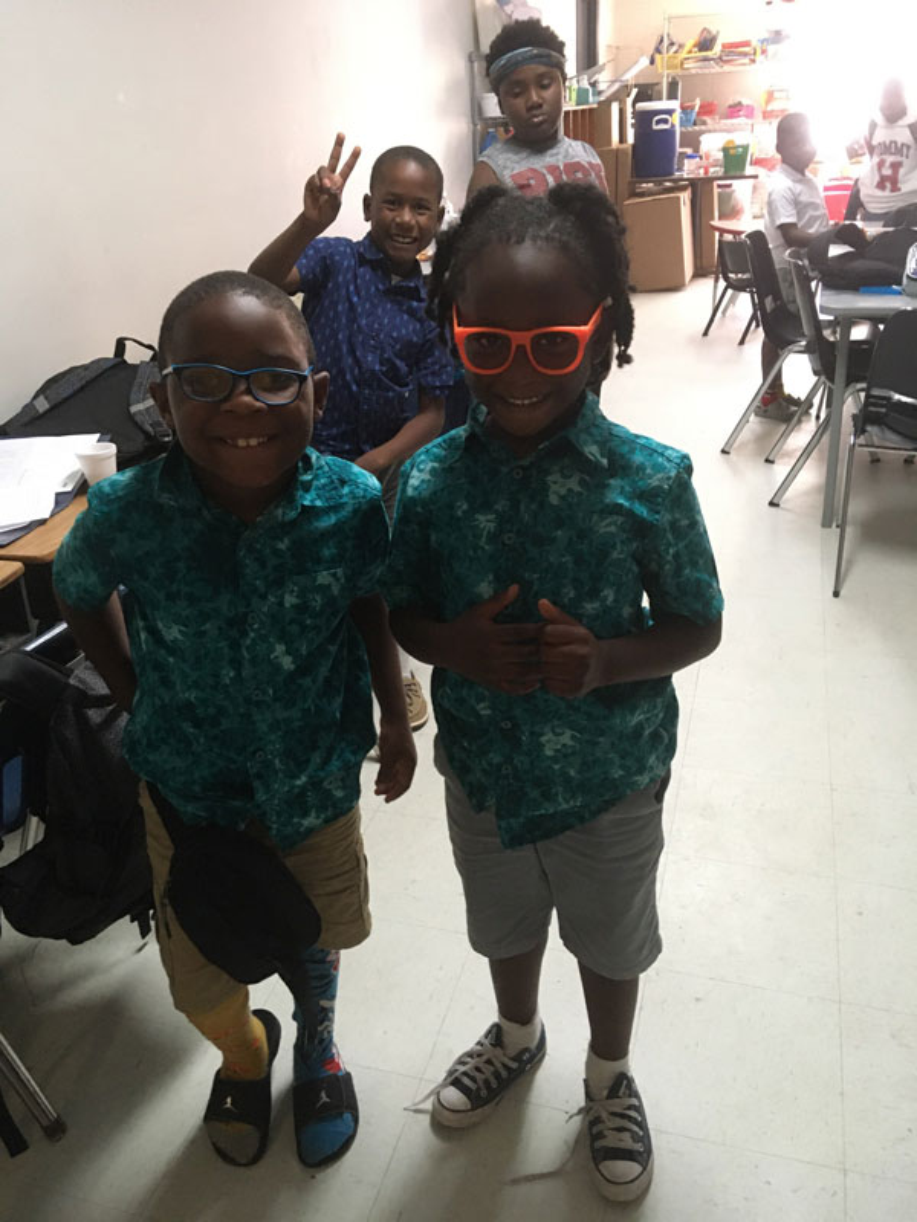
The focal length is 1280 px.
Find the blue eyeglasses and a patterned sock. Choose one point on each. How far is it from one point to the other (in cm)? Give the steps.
Blue eyeglasses: at (226, 382), depth ≈ 113.2 cm
Patterned sock: at (318, 1051), depth ≈ 153.4 cm
Difference across the image ≈ 73.3 cm
Depth difference = 153.4 − 113.2 = 40.2 cm
Straight-line distance = √(difference across the image² + depth difference²) = √(73.3² + 40.2²) = 83.6 cm
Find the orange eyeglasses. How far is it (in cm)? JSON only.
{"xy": [534, 342], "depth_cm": 108.1}
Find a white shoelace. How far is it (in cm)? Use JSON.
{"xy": [605, 1132], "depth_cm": 145.2}
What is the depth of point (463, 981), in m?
1.717
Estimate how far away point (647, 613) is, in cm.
122.3
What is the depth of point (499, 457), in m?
1.163
